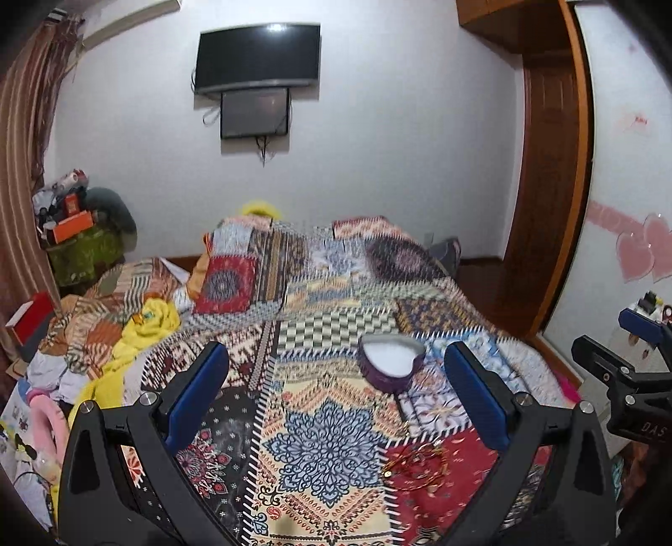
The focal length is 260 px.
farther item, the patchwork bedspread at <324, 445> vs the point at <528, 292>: point at <528, 292>
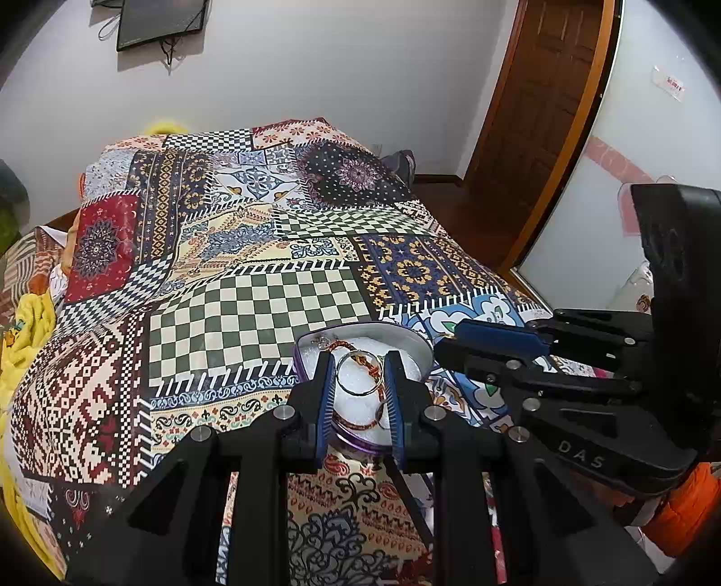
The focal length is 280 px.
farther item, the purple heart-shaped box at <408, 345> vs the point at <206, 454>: purple heart-shaped box at <408, 345>
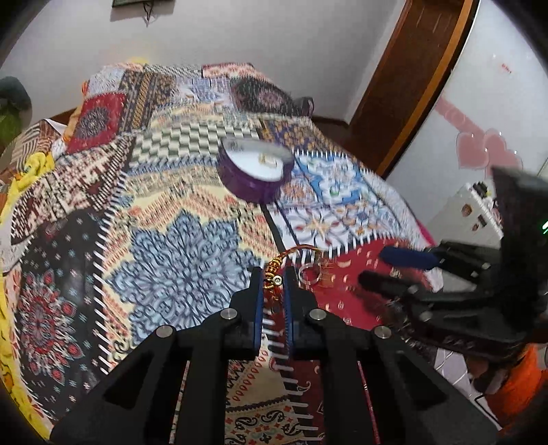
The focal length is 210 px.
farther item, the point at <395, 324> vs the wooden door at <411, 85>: wooden door at <411, 85>
